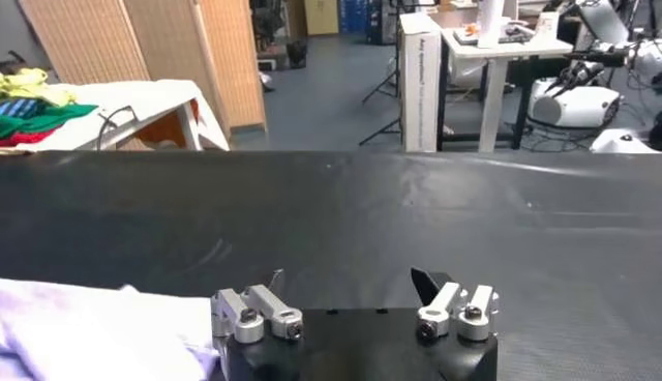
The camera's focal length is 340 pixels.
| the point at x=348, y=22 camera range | 6.92 m |
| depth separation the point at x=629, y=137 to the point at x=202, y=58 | 0.49 m |
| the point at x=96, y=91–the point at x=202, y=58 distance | 1.04 m |
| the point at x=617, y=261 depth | 0.33 m |
